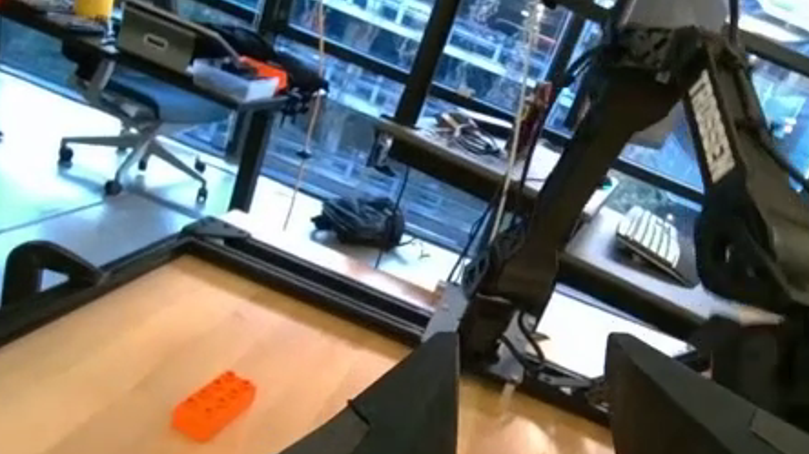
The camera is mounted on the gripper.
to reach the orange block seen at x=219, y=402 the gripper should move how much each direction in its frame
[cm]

left 21.9, then down 21.6, then forward 31.3

